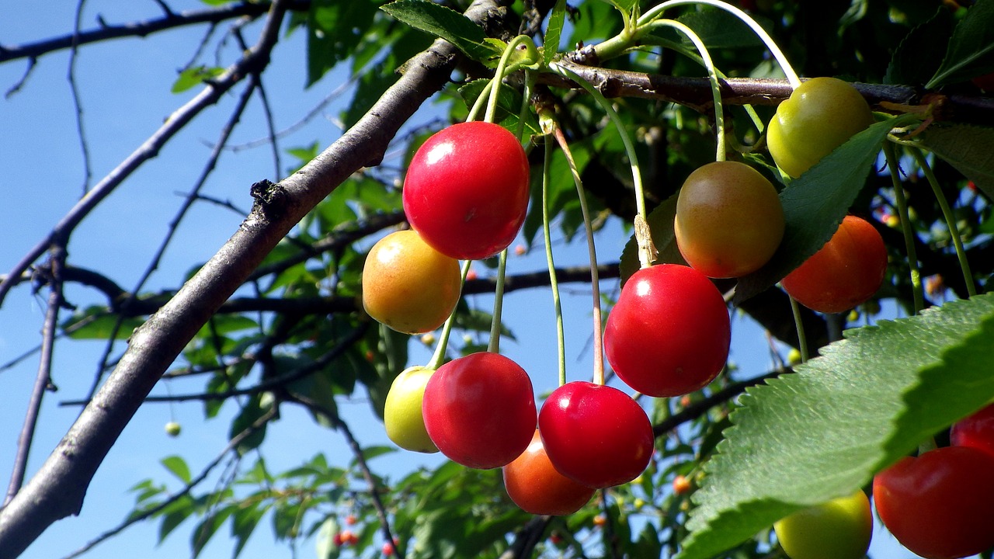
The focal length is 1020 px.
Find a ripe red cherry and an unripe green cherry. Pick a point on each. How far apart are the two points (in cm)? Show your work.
Ripe red cherry: at (468, 190), depth ≈ 14.1 cm
Unripe green cherry: at (815, 123), depth ≈ 14.2 cm
Difference in the image plane ≈ 4.9 cm
Depth difference = 14.2 − 14.1 = 0.1 cm
Straight-line distance = √(difference in the image plane² + depth difference²) = √(4.9² + 0.1²) = 4.9 cm
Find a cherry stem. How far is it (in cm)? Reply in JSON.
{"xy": [592, 258], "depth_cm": 16.0}
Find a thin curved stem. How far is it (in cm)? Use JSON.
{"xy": [552, 261], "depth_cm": 17.3}
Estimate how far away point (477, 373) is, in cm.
14.8
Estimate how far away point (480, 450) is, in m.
0.15
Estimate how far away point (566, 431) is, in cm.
14.5
